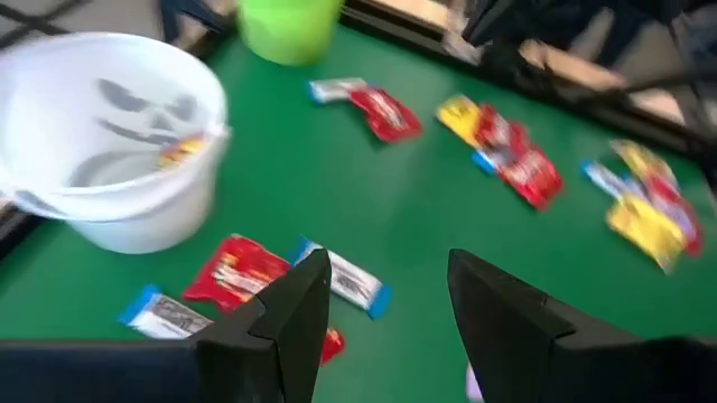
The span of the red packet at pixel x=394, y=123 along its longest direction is 8.8 cm.
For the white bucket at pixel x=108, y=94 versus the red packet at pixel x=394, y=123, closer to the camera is the white bucket.
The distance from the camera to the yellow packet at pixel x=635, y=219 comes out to 44.7 cm.
